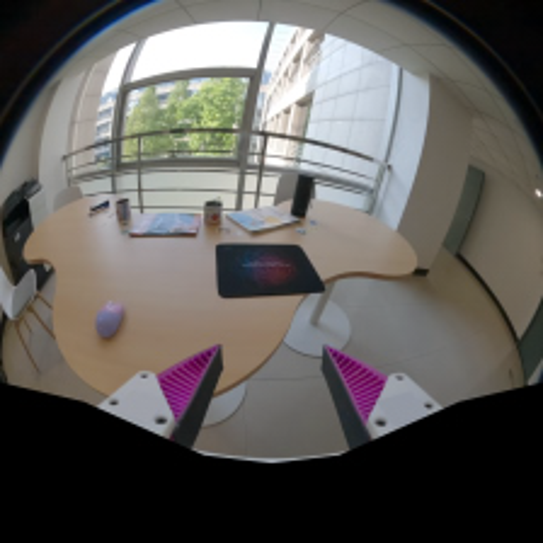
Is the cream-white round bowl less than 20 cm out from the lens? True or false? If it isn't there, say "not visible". not visible
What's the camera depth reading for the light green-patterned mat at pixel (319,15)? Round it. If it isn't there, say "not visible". not visible
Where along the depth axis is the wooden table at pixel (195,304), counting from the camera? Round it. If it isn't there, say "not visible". 47 cm, roughly.
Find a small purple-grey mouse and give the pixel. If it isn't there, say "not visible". (110,316)
